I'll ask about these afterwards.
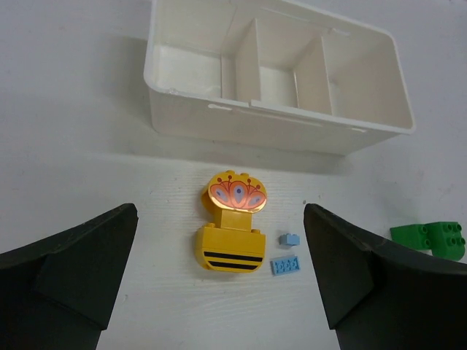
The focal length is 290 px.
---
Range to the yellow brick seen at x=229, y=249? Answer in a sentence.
Along the camera's viewing axis, the yellow brick seen at x=229, y=249 is 26.7 centimeters out.
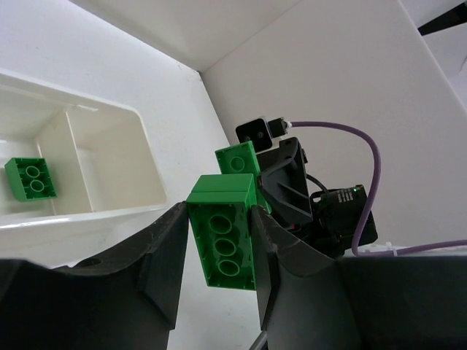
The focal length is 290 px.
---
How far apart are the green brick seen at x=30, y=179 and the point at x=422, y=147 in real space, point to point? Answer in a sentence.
The distance separating the green brick seen at x=30, y=179 and the point at x=422, y=147 is roughly 76.4 centimeters.
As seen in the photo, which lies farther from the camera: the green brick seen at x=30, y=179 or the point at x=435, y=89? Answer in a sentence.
For the green brick seen at x=30, y=179 versus the point at x=435, y=89, the deeper object is the point at x=435, y=89.
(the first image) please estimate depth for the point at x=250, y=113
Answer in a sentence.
The distance from the camera to the point at x=250, y=113 is 25.9 centimeters.
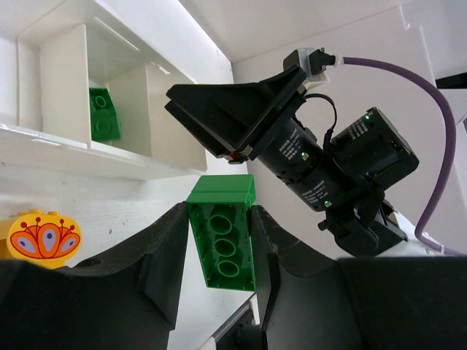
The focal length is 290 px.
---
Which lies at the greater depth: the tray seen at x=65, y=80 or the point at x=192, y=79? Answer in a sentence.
Measured from the camera, the farther of the tray seen at x=65, y=80 and the point at x=192, y=79 is the point at x=192, y=79.
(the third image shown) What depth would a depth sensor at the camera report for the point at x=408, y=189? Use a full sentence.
The camera's distance to the point at x=408, y=189 comes out to 76.3 centimeters.
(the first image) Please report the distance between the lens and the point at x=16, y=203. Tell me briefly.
The depth of the point at x=16, y=203 is 24.7 centimeters.
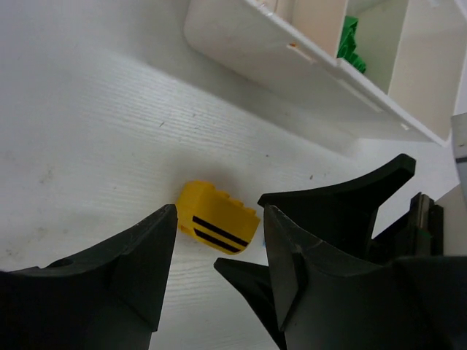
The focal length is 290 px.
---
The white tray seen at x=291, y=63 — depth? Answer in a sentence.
The depth at the white tray seen at x=291, y=63 is 19.9 centimeters.
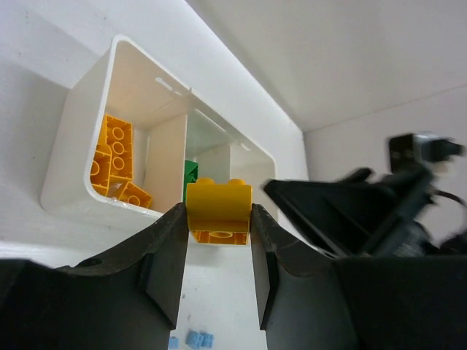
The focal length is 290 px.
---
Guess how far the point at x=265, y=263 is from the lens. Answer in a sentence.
The picture puts the point at x=265, y=263 at a depth of 9.0 centimeters.
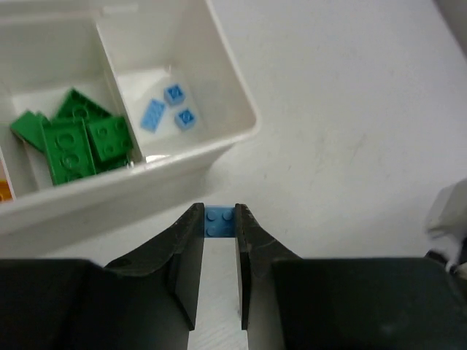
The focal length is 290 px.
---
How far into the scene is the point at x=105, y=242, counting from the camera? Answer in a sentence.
Seen from the camera, the point at x=105, y=242 lies at a depth of 25.1 centimeters.
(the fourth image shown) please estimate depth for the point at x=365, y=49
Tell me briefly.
The point at x=365, y=49 sits 29.8 centimeters from the camera.
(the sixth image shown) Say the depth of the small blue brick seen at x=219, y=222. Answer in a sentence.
Measured from the camera, the small blue brick seen at x=219, y=222 is 14.7 centimeters away.
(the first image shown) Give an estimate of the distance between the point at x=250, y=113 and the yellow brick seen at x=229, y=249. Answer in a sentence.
The distance from the point at x=250, y=113 to the yellow brick seen at x=229, y=249 is 12.7 centimeters.
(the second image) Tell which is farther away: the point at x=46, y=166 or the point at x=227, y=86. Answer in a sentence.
Between the point at x=46, y=166 and the point at x=227, y=86, the object deeper in the scene is the point at x=227, y=86.
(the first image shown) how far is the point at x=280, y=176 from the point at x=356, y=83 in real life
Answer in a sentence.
Measured point to point, the point at x=356, y=83 and the point at x=280, y=176 are 17.6 centimeters apart.
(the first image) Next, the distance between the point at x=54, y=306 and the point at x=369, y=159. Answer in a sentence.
The point at x=54, y=306 and the point at x=369, y=159 sit about 40.6 centimeters from each other.
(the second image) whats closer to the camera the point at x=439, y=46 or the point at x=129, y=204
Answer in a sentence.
Looking at the point at x=439, y=46 and the point at x=129, y=204, what sits nearer the lens is the point at x=129, y=204.
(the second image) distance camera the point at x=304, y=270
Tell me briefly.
The depth of the point at x=304, y=270 is 6.5 centimeters.
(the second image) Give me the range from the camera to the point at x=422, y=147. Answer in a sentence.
The range from the camera to the point at x=422, y=147 is 67.3 centimeters.
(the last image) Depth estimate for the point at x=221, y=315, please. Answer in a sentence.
The estimated depth of the point at x=221, y=315 from the camera is 26.5 centimeters.
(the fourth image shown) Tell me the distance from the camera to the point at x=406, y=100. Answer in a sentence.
The point at x=406, y=100 appears at a camera distance of 33.5 centimeters.
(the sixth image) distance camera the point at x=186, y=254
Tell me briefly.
The depth of the point at x=186, y=254 is 8.7 centimeters.
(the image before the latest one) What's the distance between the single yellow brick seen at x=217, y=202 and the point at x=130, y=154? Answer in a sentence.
The real-world distance between the single yellow brick seen at x=217, y=202 and the point at x=130, y=154 is approximately 18.7 centimeters.
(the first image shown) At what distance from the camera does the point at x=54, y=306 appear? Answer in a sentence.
The distance from the camera to the point at x=54, y=306 is 8.2 centimeters.
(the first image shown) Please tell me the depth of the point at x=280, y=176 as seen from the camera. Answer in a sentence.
Looking through the camera, the point at x=280, y=176 is about 34.5 centimeters away.
